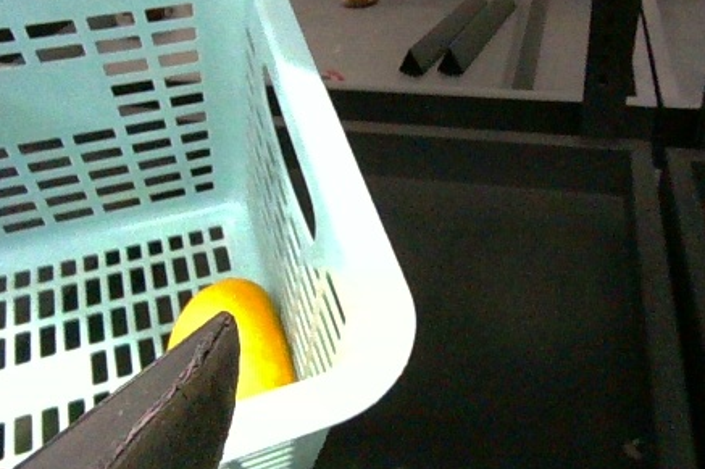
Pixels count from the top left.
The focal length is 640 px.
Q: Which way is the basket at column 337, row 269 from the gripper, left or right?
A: Left
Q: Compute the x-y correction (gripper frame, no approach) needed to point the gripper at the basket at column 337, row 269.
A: 5.0 cm to the left and 7.6 cm down
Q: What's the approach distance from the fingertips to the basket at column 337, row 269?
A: 12.1 cm
